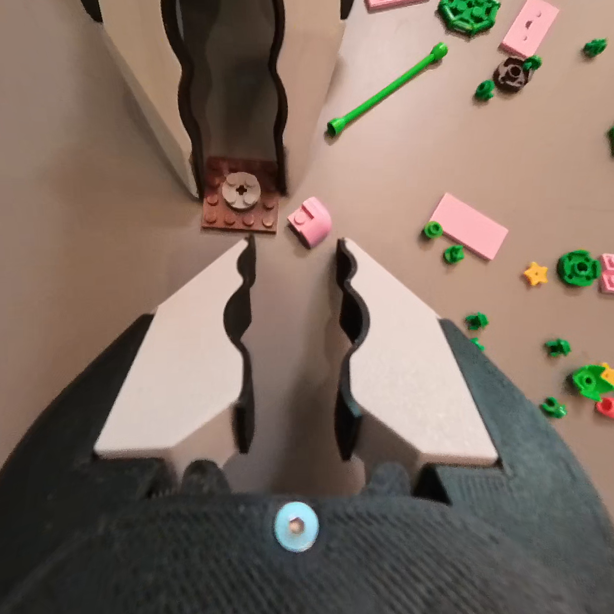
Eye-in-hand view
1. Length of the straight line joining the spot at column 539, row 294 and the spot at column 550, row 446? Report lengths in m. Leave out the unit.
0.116
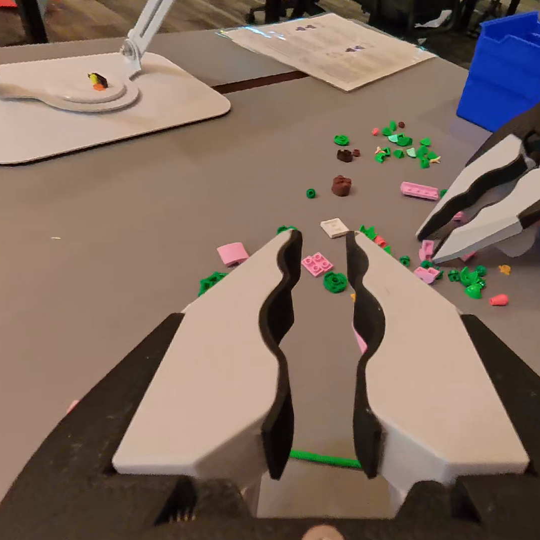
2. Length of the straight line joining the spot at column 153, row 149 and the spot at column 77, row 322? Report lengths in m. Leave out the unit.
0.185
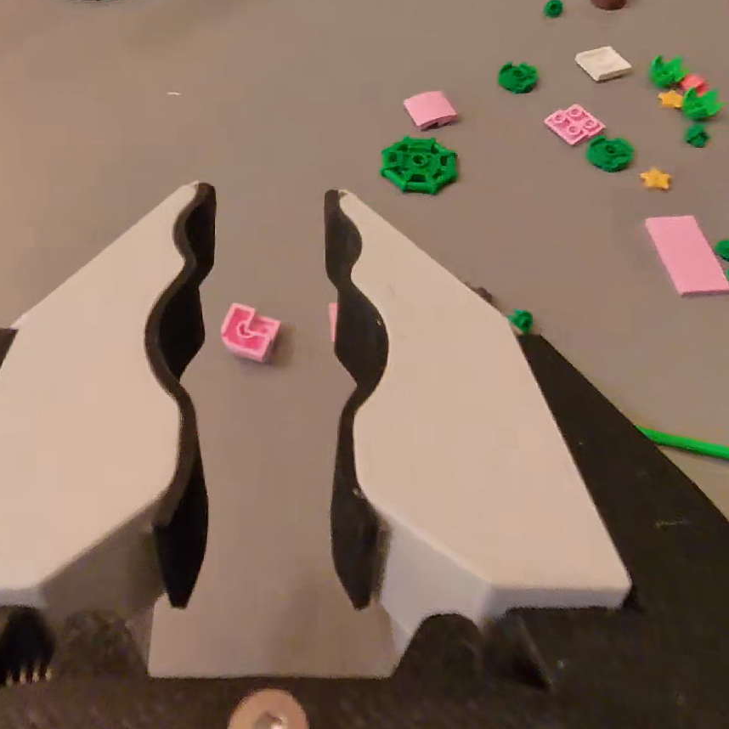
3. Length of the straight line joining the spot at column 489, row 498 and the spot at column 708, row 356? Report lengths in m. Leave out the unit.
0.175
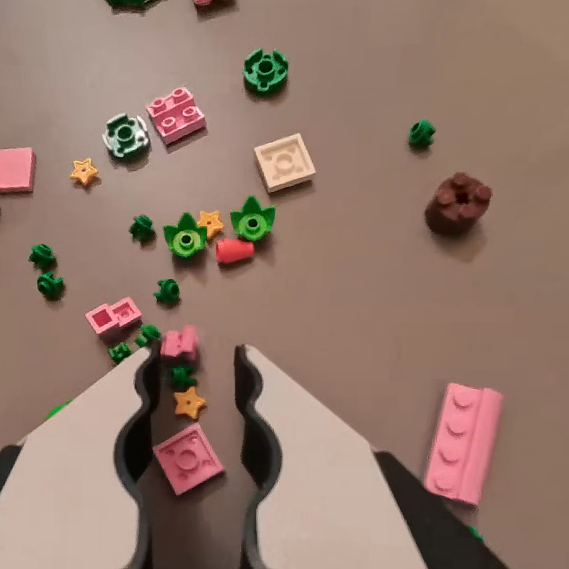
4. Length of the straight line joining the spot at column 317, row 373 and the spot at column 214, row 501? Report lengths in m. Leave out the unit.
0.051
